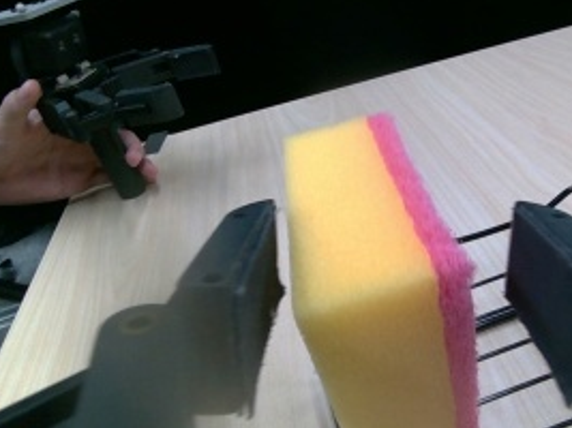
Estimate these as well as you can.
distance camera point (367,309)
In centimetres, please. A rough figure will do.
6
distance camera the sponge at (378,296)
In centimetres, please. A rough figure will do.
6
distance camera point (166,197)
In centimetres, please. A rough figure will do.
41
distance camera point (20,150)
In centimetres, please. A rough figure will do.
39
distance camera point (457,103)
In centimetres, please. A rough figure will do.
41
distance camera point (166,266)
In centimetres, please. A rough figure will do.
34
